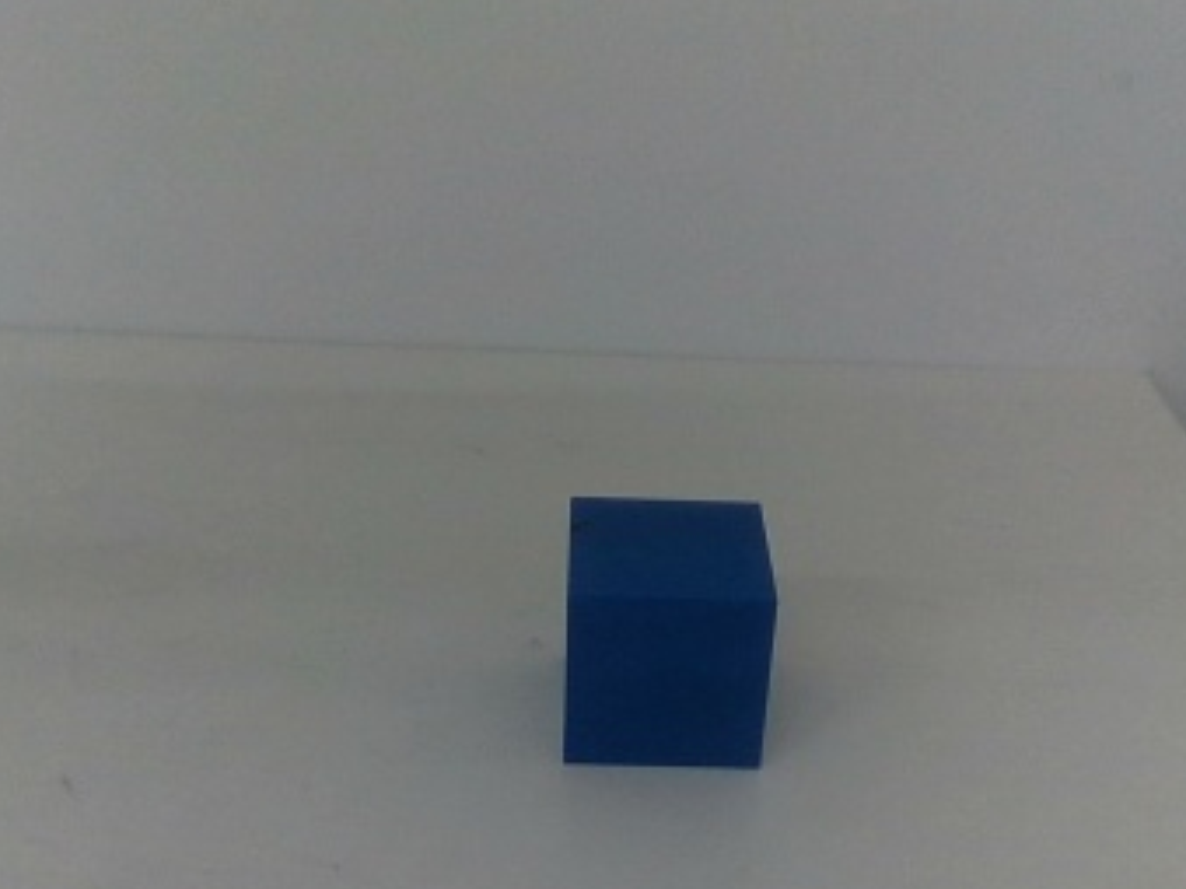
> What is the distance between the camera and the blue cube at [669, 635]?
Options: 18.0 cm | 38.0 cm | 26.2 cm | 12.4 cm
38.0 cm
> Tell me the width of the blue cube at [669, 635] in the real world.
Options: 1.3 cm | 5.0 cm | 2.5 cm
5.0 cm
